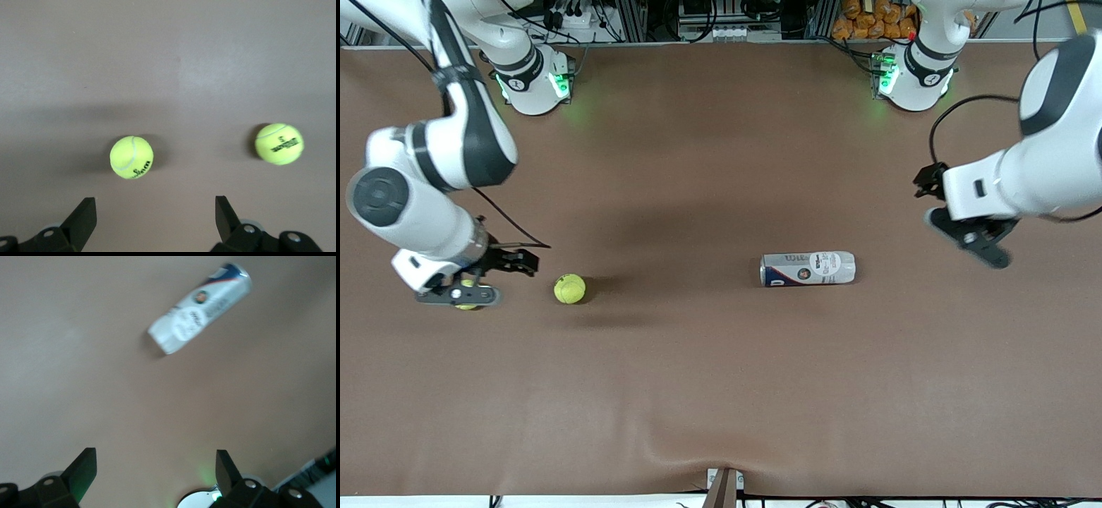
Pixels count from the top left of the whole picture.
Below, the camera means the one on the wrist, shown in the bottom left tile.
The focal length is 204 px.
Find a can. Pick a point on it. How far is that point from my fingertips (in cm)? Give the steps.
Where the fingertips would meet: at (156, 461), depth ≈ 16.4 cm
Can: at (200, 308), depth ≈ 39.4 cm
Forward = object depth − fingertip depth = 39.4 − 16.4 = 23.0 cm
Right of the fingertips ≈ 7.0 cm
Down from the fingertips ≈ -20.9 cm
Distance = √(forward² + right² + down²) = √(23.0² + 7.0² + (-20.9)²) = 31.9 cm
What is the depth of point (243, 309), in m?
0.49
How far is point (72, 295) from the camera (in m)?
0.40
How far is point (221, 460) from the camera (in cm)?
13.4
